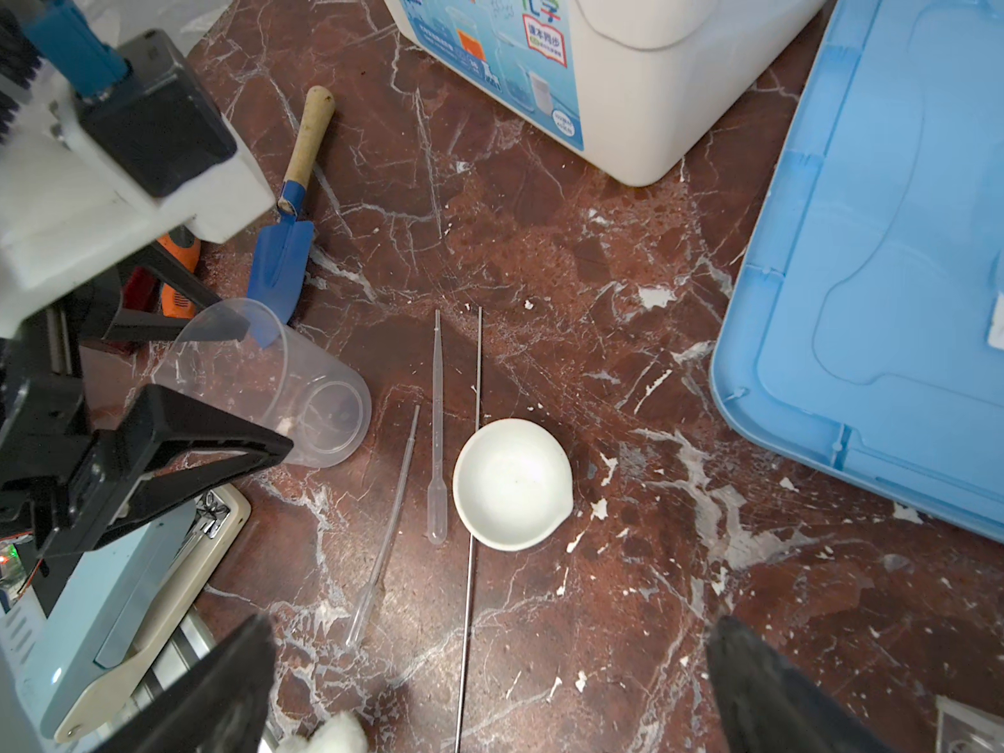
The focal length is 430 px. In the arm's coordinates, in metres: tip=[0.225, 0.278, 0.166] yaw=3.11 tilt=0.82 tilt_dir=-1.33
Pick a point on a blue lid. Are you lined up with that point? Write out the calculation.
Blue lid: at (917, 350)
Where the gripper would land, going straight down: (559, 573)
Offset right in the image ≈ 0.186 m
Offset up in the image ≈ 0.102 m
Image right, in the arm's axes = (cos(yaw), sin(yaw)) = (cos(3.11), sin(3.11)) = (-1.000, 0.032)
Image up, in the arm's axes = (-sin(yaw), cos(yaw)) = (-0.032, -1.000)
Move = offset right * image right + offset up * image up = 0.186 * (-1.000, 0.032) + 0.102 * (-0.032, -1.000) = (-0.189, -0.096) m
Goal = tip + move = (0.225, 0.278) + (-0.189, -0.096) = (0.036, 0.182) m
Length of the move = sqrt((-0.189)^2 + (-0.096)^2) = 0.212 m
Lined up (within 0.02 m)? 0.212 >= 0.02, so no
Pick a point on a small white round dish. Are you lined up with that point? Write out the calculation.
Small white round dish: at (511, 468)
Where the gripper would land, going straight down: (559, 573)
Offset right in the image ≈ -0.023 m
Offset up in the image ≈ 0.053 m
Image right, in the arm's axes = (cos(yaw), sin(yaw)) = (cos(3.11), sin(3.11)) = (-1.000, 0.032)
Image up, in the arm's axes = (-sin(yaw), cos(yaw)) = (-0.032, -1.000)
Move = offset right * image right + offset up * image up = -0.023 * (-1.000, 0.032) + 0.053 * (-0.032, -1.000) = (0.021, -0.054) m
Goal = tip + move = (0.225, 0.278) + (0.021, -0.054) = (0.246, 0.224) m
Length of the move = sqrt(0.021^2 + (-0.054)^2) = 0.058 m
Lined up (within 0.02 m)? 0.058 >= 0.02, so no
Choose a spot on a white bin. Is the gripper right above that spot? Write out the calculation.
White bin: at (623, 75)
Where the gripper would land, going straight down: (559, 573)
Offset right in the image ≈ 0.052 m
Offset up in the image ≈ 0.211 m
Image right, in the arm's axes = (cos(yaw), sin(yaw)) = (cos(3.11), sin(3.11)) = (-1.000, 0.032)
Image up, in the arm's axes = (-sin(yaw), cos(yaw)) = (-0.032, -1.000)
Move = offset right * image right + offset up * image up = 0.052 * (-1.000, 0.032) + 0.211 * (-0.032, -1.000) = (-0.059, -0.209) m
Goal = tip + move = (0.225, 0.278) + (-0.059, -0.209) = (0.166, 0.069) m
Length of the move = sqrt((-0.059)^2 + (-0.209)^2) = 0.217 m
Lined up (within 0.02 m)? 0.217 >= 0.02, so no
